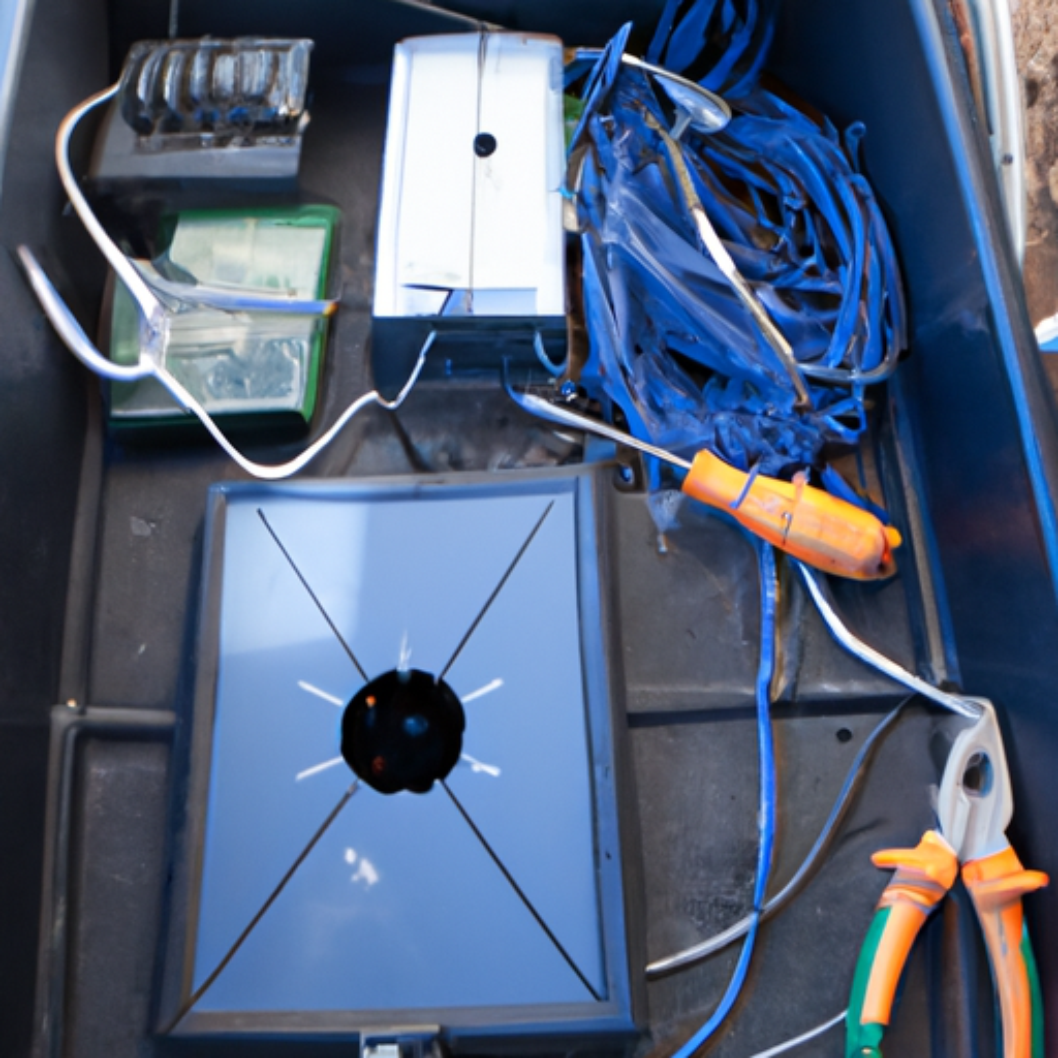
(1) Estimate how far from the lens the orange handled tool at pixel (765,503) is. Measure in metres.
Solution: 0.777 metres.
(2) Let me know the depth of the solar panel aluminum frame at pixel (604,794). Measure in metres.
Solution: 0.735 metres.
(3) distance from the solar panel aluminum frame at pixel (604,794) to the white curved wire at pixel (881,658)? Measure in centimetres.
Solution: 16.6 centimetres.
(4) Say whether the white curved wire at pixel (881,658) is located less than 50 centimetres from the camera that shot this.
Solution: No.
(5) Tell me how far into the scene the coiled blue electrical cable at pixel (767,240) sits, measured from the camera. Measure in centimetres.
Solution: 83.4 centimetres.
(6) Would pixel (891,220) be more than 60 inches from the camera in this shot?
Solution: No.
